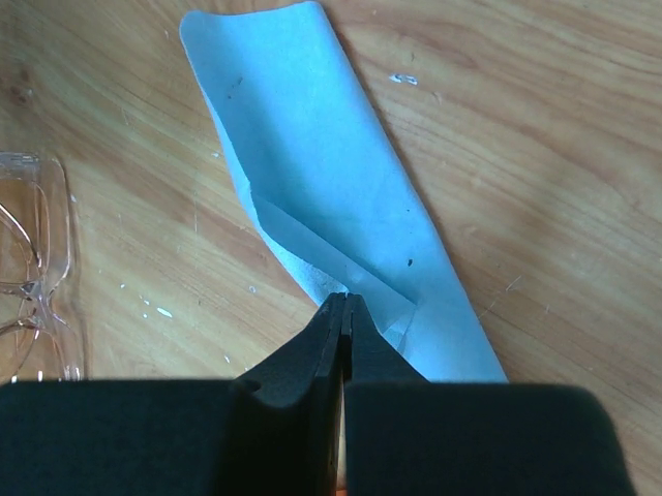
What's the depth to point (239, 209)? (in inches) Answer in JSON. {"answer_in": 7.2}
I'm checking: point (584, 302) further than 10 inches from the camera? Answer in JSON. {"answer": false}
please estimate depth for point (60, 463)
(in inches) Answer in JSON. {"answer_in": 1.2}
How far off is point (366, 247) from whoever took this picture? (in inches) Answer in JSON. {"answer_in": 6.2}
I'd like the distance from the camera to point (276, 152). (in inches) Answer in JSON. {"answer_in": 6.5}
